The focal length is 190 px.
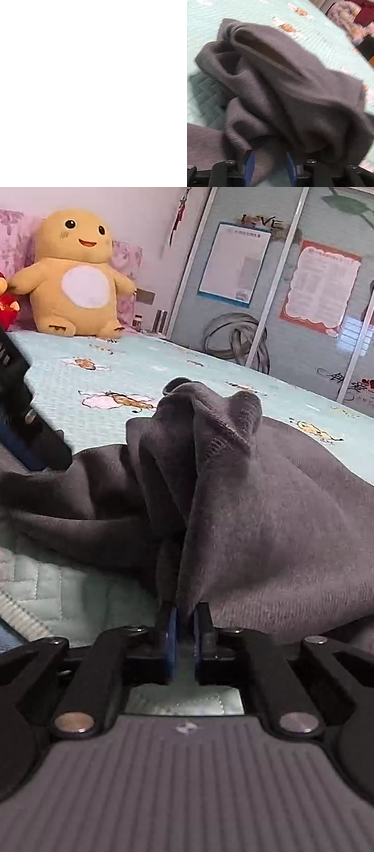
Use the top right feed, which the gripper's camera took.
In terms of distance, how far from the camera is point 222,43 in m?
0.222

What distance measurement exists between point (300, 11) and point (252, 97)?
2.923 feet

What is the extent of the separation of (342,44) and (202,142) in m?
0.895

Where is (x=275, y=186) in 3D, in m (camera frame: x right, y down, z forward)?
(-0.005, 0.112, 0.208)

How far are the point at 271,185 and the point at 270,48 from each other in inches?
6.25

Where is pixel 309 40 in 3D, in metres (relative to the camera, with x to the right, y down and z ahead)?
(0.106, -0.194, 0.667)

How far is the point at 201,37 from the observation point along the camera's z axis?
0.351m

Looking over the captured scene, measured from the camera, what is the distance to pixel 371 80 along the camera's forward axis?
753 millimetres

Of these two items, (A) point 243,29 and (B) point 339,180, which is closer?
(B) point 339,180

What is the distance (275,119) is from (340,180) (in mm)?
109

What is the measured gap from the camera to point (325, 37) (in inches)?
32.41

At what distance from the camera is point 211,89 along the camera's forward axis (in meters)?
0.269

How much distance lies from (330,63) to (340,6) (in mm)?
1383

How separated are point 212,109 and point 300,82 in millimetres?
133

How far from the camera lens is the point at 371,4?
159.2 centimetres

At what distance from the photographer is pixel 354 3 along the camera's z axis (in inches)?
63.71

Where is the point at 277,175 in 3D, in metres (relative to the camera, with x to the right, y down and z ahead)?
(-0.003, 0.101, 0.218)

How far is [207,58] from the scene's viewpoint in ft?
0.682

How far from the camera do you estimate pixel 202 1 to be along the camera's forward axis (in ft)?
1.564
